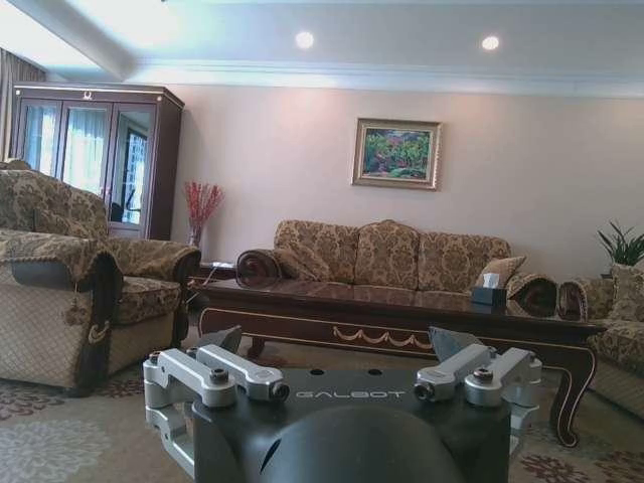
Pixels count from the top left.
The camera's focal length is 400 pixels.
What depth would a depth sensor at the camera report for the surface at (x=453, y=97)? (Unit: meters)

3.69 m

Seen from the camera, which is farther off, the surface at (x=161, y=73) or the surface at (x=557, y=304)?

The surface at (x=161, y=73)

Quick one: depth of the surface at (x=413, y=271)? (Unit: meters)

3.38 m

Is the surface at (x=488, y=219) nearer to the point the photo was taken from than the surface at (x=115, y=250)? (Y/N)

N

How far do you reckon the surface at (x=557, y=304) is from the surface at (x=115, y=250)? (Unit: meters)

2.92 m

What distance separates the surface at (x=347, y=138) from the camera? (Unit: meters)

3.80 m

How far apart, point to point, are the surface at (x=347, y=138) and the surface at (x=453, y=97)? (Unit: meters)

1.06 m

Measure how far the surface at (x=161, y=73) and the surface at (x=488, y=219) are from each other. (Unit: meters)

3.57 m

